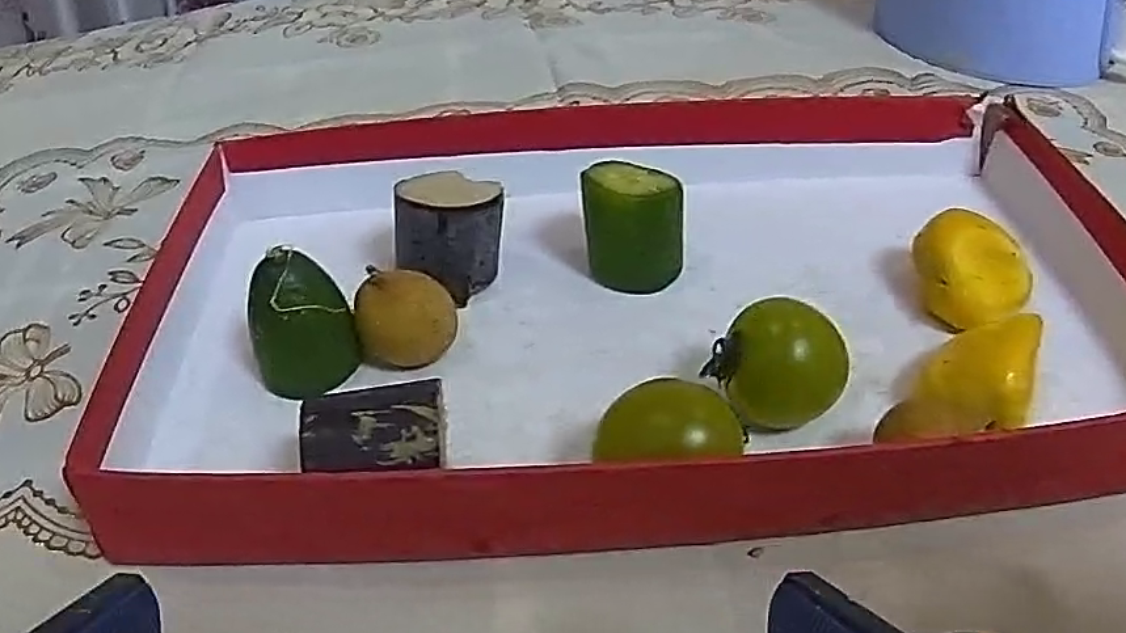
Is more or less of the green wedge found on the photo's left half than on its right half?
Answer: more
Of the two upright gridlines in a rule-of-thirds overlay, which one, left or right, is closer to the green wedge?
Answer: left
Starting at the dark stump and applying the offset to the green cylinder at (633, 226) twice, on which side of the green cylinder at (633, 226) do you land, right or left?
Answer: right
Taking x as the pixel column, increasing rightward, which object would argmin over x return: the green cylinder at (633, 226) or the dark stump?
Answer: the dark stump
If air were blown at the dark block at (374, 429) from the outside inward toward the photo's middle, which way would the dark block at (374, 429) be pushed, right or left?
Answer: right
